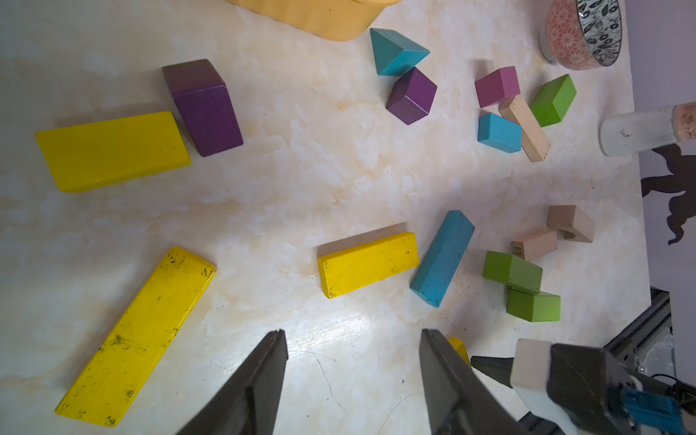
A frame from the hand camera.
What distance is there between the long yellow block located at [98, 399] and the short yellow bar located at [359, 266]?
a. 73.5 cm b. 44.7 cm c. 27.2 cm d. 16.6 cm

d.

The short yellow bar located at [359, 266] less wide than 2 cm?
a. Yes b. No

b.

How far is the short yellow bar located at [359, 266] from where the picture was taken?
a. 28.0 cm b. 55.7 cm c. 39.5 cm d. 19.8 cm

d.

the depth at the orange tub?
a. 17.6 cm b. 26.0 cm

a.

